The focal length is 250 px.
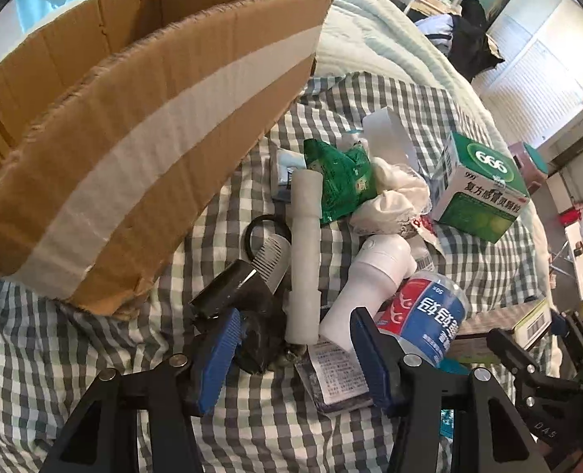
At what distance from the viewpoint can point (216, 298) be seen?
0.14m

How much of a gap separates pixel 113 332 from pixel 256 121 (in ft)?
0.61

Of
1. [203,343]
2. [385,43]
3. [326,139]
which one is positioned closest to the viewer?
[203,343]

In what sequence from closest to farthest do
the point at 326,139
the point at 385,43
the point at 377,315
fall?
the point at 377,315 → the point at 326,139 → the point at 385,43

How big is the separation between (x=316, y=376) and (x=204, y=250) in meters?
0.12

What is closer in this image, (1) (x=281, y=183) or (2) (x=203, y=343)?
(2) (x=203, y=343)

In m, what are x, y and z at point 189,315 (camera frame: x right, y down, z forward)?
(-0.074, 0.056, 0.165)

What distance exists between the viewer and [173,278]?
6.70 inches

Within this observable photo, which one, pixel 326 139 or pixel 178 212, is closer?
pixel 178 212

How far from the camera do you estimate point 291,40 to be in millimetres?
132

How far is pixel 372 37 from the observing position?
368 millimetres

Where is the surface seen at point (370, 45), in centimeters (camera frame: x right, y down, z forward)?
(15.0, -37.1, 36.5)

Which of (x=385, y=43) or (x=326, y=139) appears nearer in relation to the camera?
(x=326, y=139)

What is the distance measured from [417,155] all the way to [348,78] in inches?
5.41

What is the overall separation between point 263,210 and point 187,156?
92 mm

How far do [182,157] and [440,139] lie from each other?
0.35 metres

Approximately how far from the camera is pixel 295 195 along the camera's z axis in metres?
0.18

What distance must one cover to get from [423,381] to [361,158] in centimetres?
17.5

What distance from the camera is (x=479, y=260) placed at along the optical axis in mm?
223

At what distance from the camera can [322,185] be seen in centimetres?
18.9

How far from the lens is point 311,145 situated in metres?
0.19

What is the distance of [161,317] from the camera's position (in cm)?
15.8

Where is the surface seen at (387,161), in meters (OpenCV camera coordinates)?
(0.090, -0.072, 0.218)
